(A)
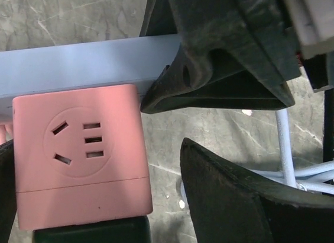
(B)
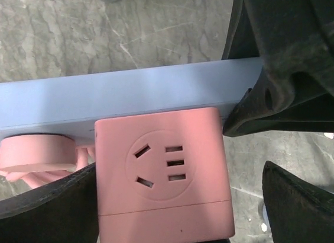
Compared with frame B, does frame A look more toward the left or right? right
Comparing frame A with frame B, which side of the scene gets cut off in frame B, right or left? right
